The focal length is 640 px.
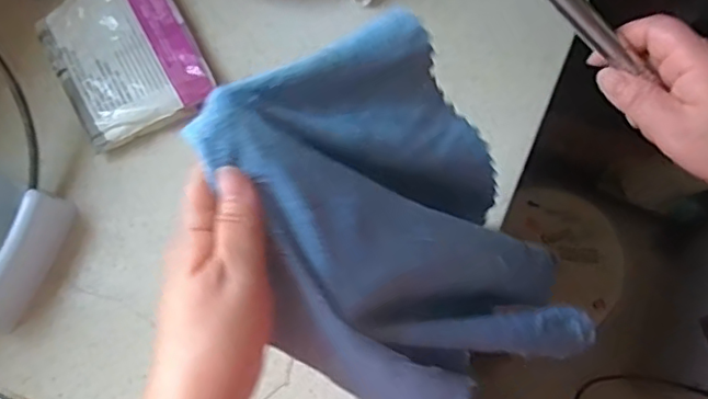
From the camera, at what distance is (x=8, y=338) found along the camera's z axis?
568 millimetres

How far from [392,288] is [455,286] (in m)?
0.06

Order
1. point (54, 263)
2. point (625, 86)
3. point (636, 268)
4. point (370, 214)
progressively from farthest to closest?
point (636, 268), point (54, 263), point (625, 86), point (370, 214)

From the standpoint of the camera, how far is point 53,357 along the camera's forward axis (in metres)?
0.56

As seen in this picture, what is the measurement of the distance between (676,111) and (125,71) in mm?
471

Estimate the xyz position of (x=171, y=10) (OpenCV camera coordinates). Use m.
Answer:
(-0.181, -0.187, 0.629)

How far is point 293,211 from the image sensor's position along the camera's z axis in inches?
12.26

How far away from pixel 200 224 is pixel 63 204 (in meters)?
0.36

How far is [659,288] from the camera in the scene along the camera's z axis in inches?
49.22

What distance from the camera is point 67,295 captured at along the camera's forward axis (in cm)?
58.3

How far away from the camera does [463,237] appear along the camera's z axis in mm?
413

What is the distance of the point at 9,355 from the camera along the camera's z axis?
562 millimetres

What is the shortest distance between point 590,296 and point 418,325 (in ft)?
2.71

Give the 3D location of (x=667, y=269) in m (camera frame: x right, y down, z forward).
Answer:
(0.593, 0.132, 1.241)

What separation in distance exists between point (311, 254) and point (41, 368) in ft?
1.25

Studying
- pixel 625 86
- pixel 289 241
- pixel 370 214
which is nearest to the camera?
pixel 289 241

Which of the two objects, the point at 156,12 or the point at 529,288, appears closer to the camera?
the point at 529,288

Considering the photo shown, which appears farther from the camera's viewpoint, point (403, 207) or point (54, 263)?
point (54, 263)

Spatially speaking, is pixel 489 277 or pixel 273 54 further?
pixel 273 54

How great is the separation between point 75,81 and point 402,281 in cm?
41.7

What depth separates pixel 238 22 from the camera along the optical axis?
0.65 metres

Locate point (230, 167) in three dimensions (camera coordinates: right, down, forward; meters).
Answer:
(-0.058, -0.015, 0.299)

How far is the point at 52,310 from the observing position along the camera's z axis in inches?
22.76
